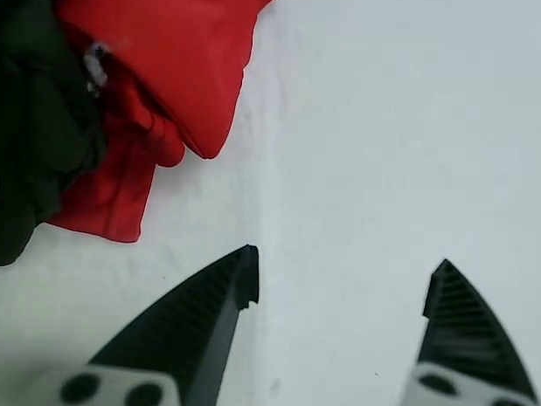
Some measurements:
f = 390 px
From where this photo was taken, how far away is the red shirt near 156,73? Give it in m. Number only.
=> 0.145
From where this photo was taken, how far away is the spot at pixel 135,31? Give it in m. Number only.
=> 0.135
From where this photo was taken, how far away is the spot at pixel 389,274? Give it in m. Number only.
=> 0.246
From where this photo was taken, how far away is the spot at pixel 238,10? Give it in m. Number only.
=> 0.177
